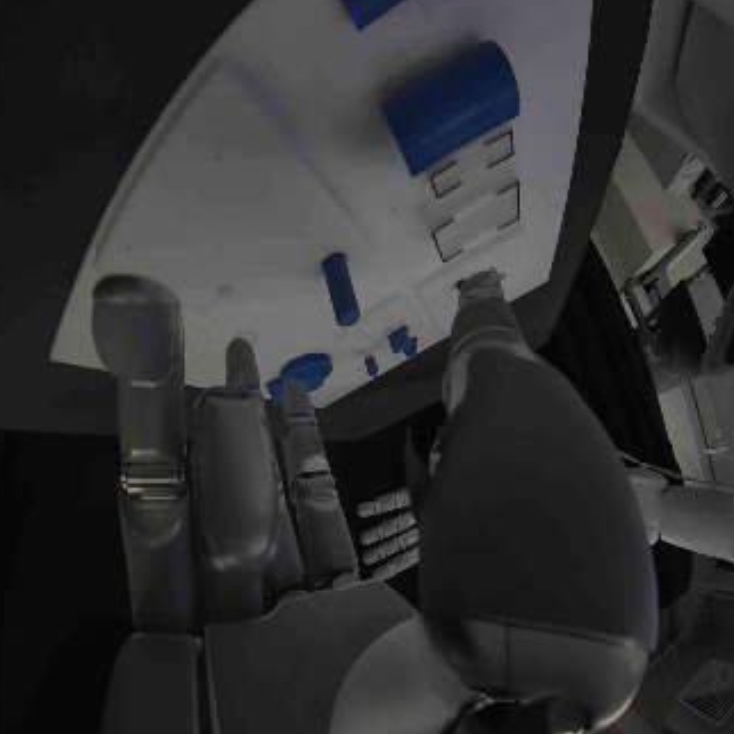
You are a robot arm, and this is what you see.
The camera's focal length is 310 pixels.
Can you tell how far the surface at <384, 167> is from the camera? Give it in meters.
Approximately 0.166 meters

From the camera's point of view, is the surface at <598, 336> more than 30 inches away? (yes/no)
Yes

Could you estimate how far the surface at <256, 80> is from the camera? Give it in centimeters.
Approximately 10.3 centimeters

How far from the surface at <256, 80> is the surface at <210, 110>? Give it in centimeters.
Approximately 2.2 centimeters

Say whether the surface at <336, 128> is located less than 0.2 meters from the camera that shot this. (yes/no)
Yes

